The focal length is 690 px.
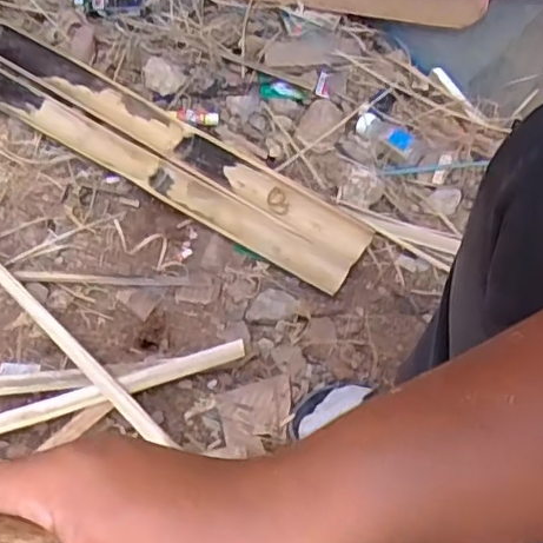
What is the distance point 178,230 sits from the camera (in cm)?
89.3

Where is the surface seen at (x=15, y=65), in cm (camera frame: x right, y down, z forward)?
(-37.8, -30.5, 101.6)

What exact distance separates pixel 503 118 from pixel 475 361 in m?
0.768

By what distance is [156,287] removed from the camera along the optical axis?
2.741 ft

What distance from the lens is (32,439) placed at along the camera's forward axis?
0.751m

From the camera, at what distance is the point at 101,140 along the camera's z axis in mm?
949

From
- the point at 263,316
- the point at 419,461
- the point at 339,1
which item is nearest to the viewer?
the point at 419,461

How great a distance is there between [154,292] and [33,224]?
0.206m

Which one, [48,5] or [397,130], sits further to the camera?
[48,5]

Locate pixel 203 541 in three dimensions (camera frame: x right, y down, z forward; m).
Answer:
(-0.023, 0.090, 0.229)

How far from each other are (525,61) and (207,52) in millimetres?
458

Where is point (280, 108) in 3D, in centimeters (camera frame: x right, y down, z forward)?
(1.4, -23.3, 98.4)

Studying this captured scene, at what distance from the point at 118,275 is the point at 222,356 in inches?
7.86

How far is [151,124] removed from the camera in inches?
37.57

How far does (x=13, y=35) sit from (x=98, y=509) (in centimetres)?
96.7

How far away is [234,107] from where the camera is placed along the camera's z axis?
99.8 centimetres

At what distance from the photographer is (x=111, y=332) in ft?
2.679

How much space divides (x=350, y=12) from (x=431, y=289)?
449 mm

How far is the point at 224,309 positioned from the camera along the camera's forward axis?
0.823m

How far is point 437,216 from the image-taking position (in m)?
0.898

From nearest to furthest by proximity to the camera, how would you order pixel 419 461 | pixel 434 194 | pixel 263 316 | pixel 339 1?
pixel 419 461
pixel 263 316
pixel 434 194
pixel 339 1

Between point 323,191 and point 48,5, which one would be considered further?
point 48,5

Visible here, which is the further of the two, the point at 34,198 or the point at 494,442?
the point at 34,198
